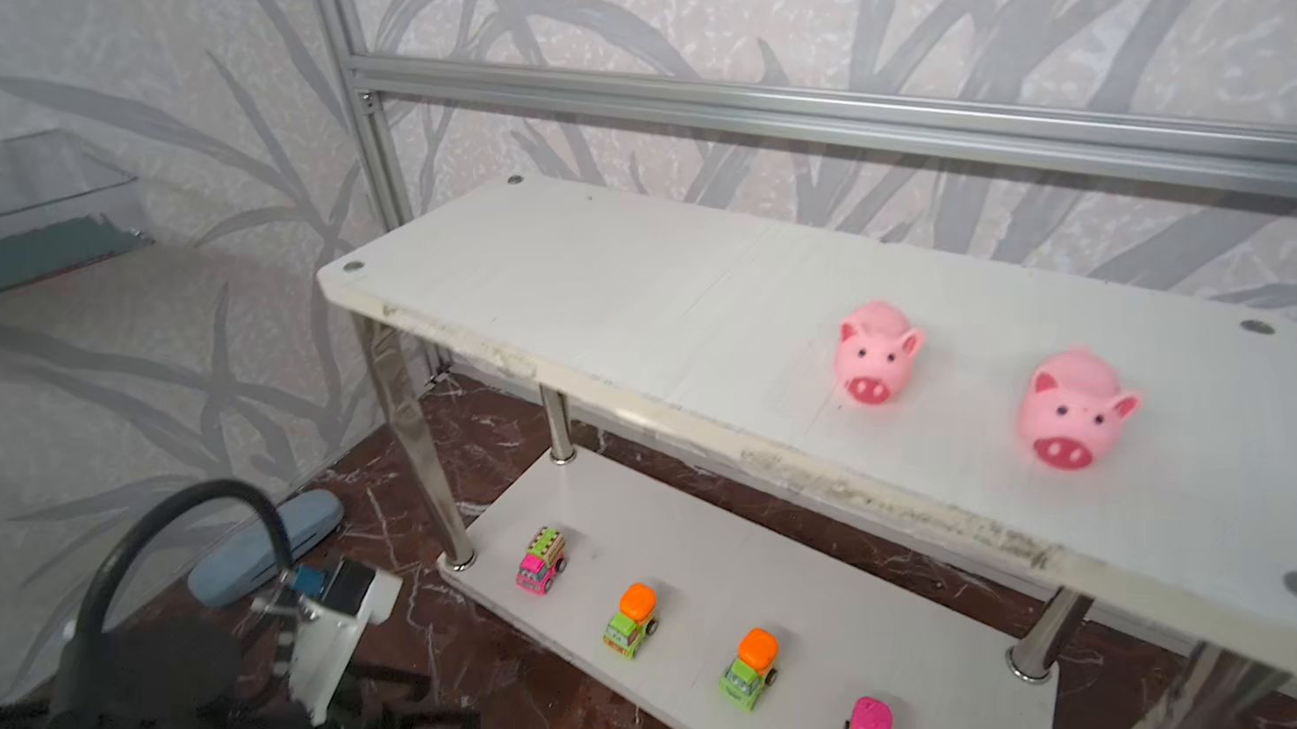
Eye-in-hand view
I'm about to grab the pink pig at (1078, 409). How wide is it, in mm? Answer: 40 mm.
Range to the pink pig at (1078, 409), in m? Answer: 0.211 m.
